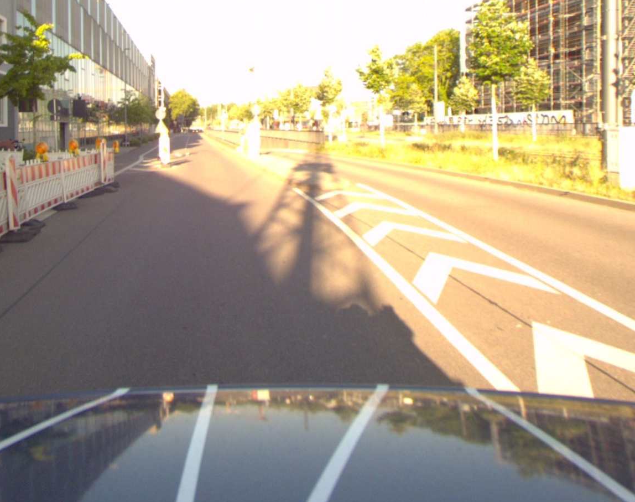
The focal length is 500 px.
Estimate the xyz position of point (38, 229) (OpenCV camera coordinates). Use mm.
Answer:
(-4824, -266, 8081)

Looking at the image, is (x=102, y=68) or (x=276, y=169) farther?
(x=102, y=68)

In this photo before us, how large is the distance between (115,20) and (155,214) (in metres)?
61.9

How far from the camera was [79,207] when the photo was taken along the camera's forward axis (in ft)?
34.2

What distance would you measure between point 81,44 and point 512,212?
141 feet

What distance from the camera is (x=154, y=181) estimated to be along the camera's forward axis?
15424mm

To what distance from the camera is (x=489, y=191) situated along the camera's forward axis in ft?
42.1

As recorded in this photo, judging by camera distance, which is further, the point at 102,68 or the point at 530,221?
the point at 102,68

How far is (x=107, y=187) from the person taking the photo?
1273 cm

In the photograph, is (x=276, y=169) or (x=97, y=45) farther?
(x=97, y=45)

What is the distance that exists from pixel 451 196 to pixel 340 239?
515cm

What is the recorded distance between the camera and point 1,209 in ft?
21.3

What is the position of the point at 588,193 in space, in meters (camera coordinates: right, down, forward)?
(5.05, -1.23, 11.03)

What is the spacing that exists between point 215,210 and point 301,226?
2360 millimetres

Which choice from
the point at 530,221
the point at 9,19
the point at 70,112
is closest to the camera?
the point at 530,221

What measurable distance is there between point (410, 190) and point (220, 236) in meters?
6.52

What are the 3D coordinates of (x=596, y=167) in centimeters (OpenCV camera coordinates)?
(623, -206, 1313)

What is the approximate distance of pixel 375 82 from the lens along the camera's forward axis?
86.8 feet

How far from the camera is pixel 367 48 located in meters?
26.7

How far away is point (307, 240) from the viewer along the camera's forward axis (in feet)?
25.1

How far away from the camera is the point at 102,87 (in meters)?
51.4

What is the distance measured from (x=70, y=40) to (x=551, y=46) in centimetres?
5958

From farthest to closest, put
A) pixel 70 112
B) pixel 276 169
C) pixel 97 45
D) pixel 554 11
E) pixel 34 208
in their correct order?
pixel 554 11
pixel 97 45
pixel 70 112
pixel 276 169
pixel 34 208
